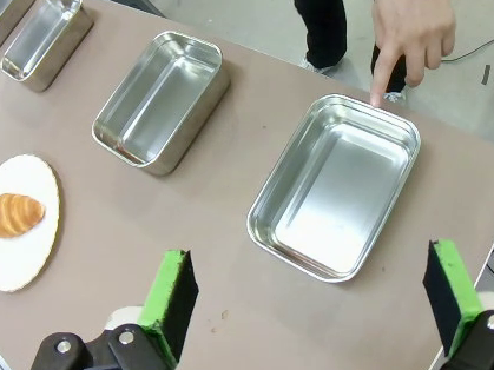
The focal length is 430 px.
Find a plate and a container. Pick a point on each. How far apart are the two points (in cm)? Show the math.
Plate: pixel (8, 263), depth ≈ 52.9 cm
Container: pixel (328, 196), depth ≈ 47.4 cm
Difference in the image plane ≈ 48.5 cm
Depth difference = 52.9 - 47.4 = 5.5 cm
Straight-line distance = sqrt(difference in the image plane^2 + depth difference^2) = sqrt(48.5^2 + 5.5^2) = 48.8 cm
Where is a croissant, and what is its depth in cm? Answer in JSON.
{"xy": [13, 213], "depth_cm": 52.6}
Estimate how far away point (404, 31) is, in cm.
42.3
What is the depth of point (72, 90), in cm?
64.7
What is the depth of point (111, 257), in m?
0.503
